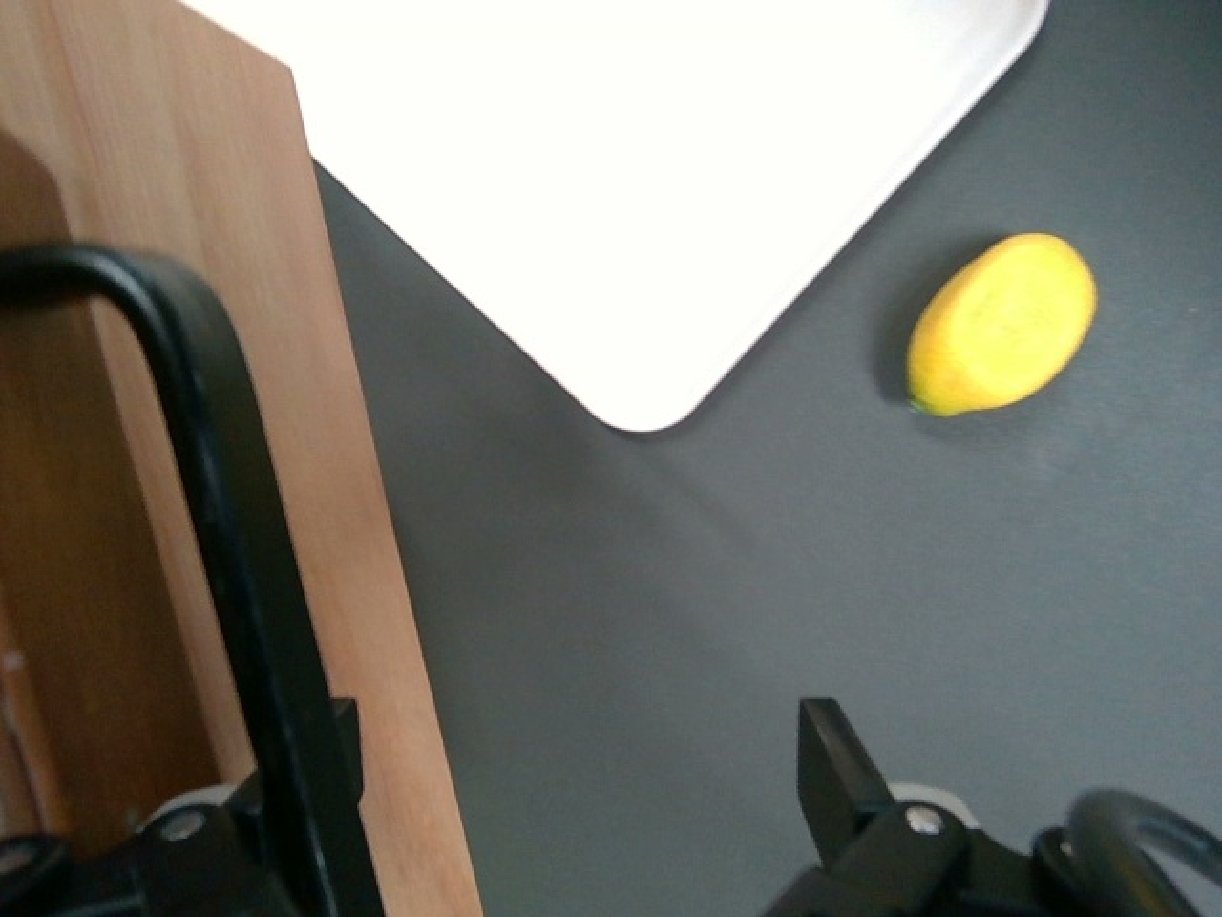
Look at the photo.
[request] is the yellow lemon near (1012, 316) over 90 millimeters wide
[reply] No.
